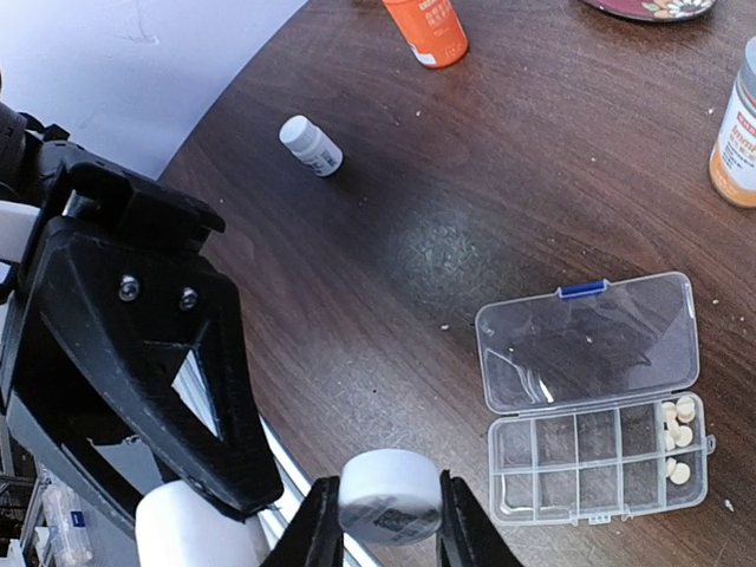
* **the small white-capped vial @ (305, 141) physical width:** 0.031 meters
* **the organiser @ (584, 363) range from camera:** 0.218 meters
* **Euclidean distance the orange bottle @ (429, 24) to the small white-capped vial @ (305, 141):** 0.150 meters
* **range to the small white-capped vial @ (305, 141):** 0.322 meters
